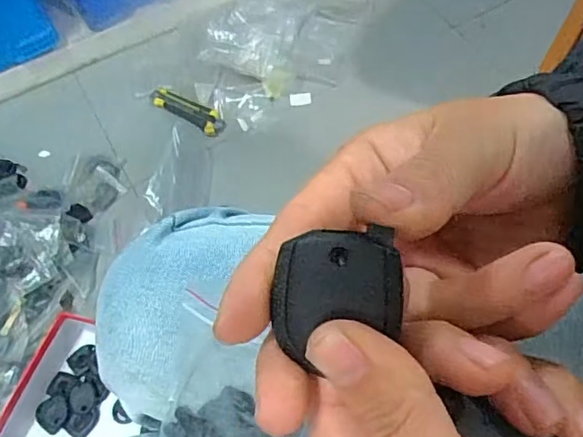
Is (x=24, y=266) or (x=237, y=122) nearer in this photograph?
(x=24, y=266)

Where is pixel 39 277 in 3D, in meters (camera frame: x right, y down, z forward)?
(-0.323, 0.075, 0.707)

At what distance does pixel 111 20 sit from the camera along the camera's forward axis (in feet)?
3.031

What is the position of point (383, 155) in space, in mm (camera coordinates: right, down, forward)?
(28, -19, 167)

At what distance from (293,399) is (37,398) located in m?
0.638

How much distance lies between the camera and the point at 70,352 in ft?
2.258

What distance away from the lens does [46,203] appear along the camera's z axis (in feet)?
2.557

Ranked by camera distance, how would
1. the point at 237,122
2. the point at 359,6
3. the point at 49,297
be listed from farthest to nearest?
the point at 359,6
the point at 237,122
the point at 49,297

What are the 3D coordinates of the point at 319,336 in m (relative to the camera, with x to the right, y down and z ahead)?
(0.007, 0.027, 0.127)

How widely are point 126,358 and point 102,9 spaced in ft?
2.671

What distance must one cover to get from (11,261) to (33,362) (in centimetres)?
13.0

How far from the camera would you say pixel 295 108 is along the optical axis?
86.1cm

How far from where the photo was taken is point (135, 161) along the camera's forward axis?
0.833 meters

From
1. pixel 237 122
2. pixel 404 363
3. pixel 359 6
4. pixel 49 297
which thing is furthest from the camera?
pixel 359 6

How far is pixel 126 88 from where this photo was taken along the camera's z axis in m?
0.900

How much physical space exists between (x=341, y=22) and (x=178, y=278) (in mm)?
788

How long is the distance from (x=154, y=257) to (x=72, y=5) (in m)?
0.790

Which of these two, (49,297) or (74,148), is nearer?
(49,297)

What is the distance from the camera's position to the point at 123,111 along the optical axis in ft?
2.880

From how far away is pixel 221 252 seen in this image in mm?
256

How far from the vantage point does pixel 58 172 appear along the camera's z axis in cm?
83.1

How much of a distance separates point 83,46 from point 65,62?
0.041 m

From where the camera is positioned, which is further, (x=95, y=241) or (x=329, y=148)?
(x=329, y=148)
